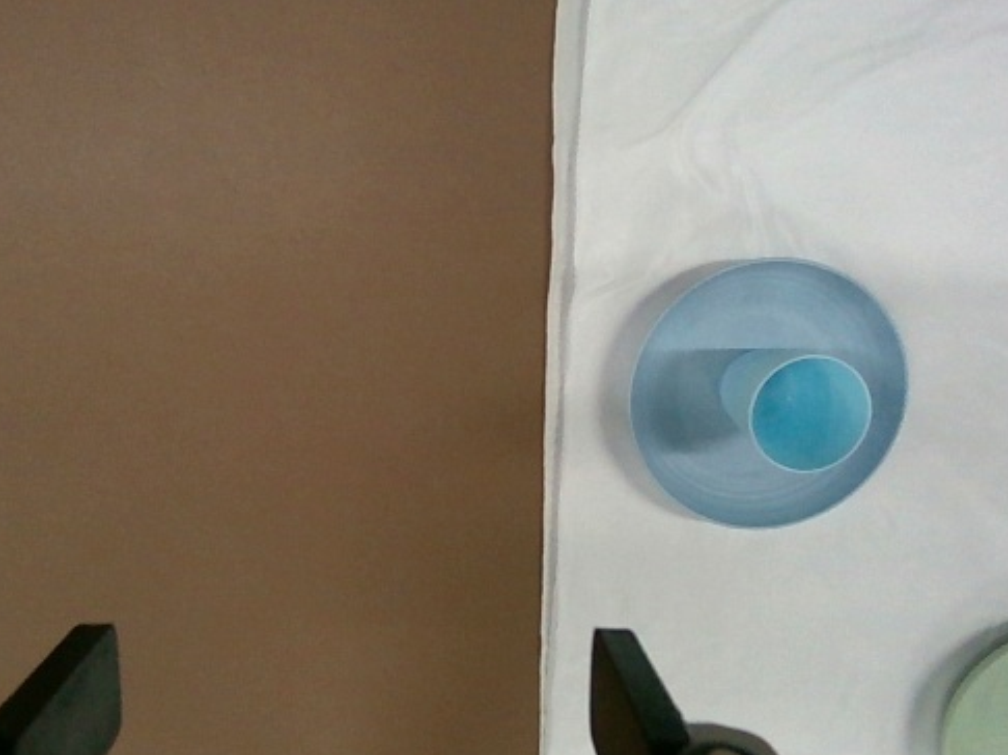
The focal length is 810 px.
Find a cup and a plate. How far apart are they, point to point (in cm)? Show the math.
Cup: pixel (809, 413), depth ≈ 54.1 cm
Plate: pixel (691, 442), depth ≈ 59.0 cm
Offset in the image plane ≈ 6.8 cm
Depth offset = 59.0 − 54.1 = 4.9 cm
Distance = √(offset in the image plane² + depth offset²) = √(6.8² + 4.9²) = 8.4 cm
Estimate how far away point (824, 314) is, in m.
0.57
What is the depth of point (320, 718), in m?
0.65
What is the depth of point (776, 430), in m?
0.55
